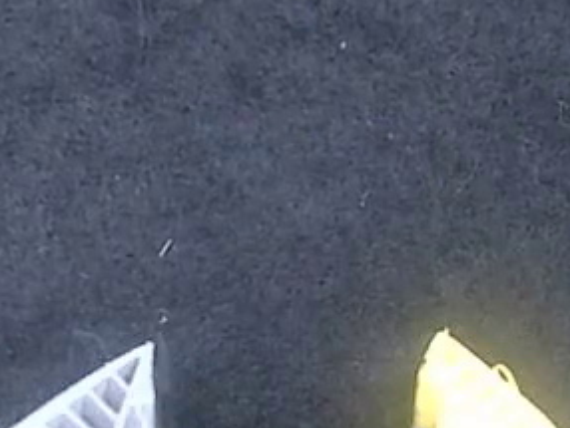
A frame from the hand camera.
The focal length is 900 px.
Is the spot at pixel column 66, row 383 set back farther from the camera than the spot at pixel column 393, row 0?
No

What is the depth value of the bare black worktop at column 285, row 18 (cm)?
Roughly 15.8 cm

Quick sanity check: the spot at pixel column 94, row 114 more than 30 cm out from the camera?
No

